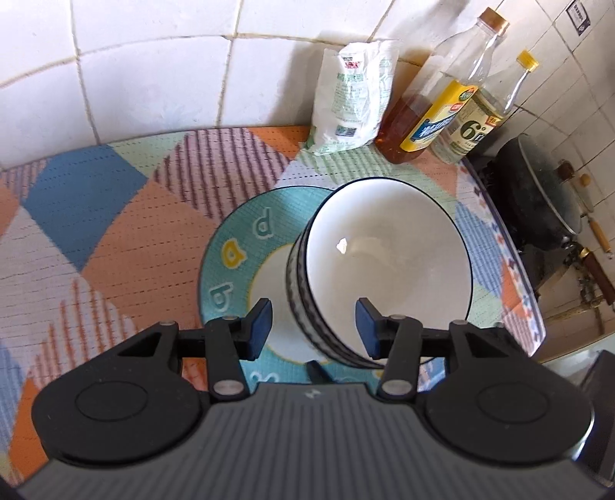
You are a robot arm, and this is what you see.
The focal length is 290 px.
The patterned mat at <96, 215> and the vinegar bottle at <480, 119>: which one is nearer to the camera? the patterned mat
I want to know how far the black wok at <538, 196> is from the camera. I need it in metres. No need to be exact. about 0.39 m
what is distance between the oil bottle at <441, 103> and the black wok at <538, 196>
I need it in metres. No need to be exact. about 0.29 m
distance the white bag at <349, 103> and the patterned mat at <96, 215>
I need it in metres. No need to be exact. about 0.29 m
